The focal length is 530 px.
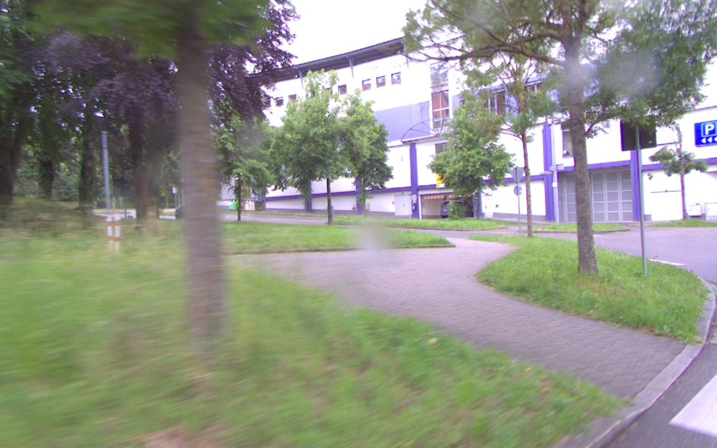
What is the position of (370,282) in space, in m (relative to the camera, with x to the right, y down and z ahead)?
(0.19, 0.98, 9.45)

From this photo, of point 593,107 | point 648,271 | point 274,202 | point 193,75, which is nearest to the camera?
point 193,75

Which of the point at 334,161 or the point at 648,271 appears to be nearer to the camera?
the point at 648,271

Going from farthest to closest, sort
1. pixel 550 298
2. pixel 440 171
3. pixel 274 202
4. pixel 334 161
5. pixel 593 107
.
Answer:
pixel 274 202, pixel 440 171, pixel 334 161, pixel 593 107, pixel 550 298

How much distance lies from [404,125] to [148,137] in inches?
1670

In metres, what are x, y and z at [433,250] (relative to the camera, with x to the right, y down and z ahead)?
(2.08, 0.72, 15.44)

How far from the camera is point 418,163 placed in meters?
57.6

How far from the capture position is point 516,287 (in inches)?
369

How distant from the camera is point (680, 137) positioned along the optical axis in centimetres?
3726

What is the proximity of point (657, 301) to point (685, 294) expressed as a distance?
0.78 meters

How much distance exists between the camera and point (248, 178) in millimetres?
37089

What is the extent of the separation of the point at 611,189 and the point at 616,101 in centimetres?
4200

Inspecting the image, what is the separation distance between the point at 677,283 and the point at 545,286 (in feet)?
7.28

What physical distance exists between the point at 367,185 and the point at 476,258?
48124 millimetres

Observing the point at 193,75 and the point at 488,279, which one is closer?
the point at 193,75

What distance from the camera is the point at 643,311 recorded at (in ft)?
24.7

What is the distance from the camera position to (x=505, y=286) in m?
9.48

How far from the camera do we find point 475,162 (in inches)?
1705

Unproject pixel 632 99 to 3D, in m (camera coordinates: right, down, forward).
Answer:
(4.12, -1.83, 8.56)

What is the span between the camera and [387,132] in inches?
2161

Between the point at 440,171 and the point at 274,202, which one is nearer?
the point at 440,171

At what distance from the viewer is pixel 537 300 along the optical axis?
8.63 meters

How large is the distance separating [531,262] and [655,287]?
254 cm
